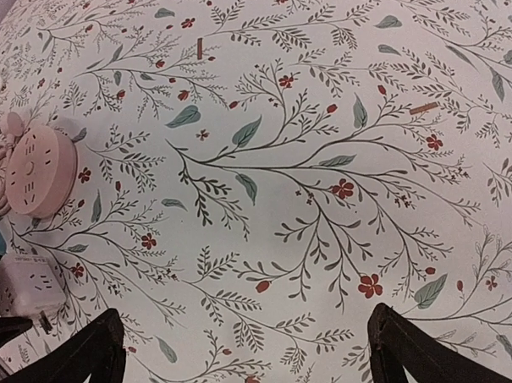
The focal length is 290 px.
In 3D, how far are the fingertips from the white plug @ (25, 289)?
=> 21.9 centimeters
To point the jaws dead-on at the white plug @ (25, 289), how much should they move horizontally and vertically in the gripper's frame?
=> left by 19.0 centimeters / down by 8.1 centimeters
